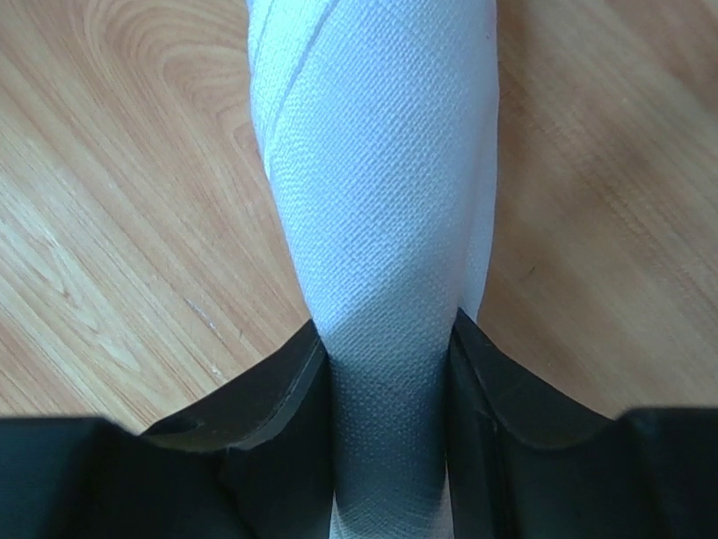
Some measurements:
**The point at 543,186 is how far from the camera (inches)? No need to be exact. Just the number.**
5

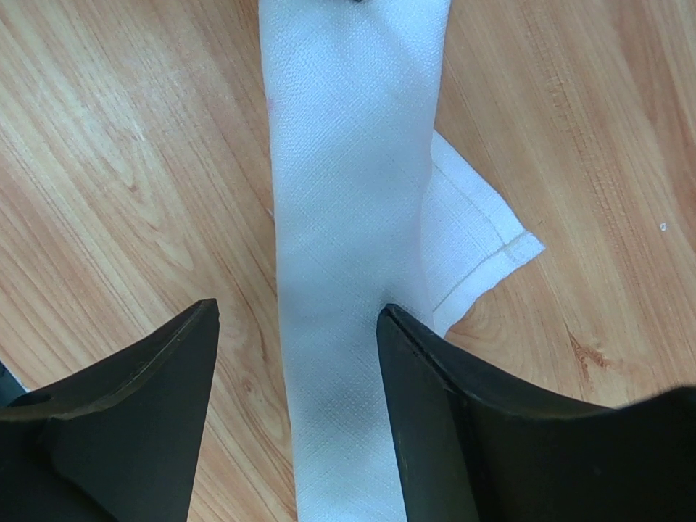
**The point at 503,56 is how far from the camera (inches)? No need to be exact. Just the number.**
7

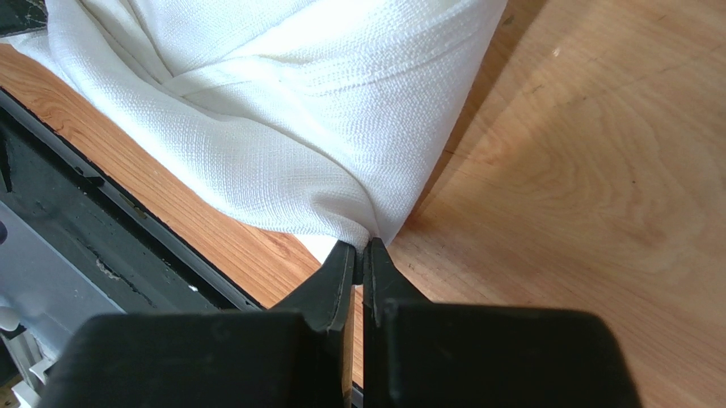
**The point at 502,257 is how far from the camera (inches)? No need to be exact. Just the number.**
5

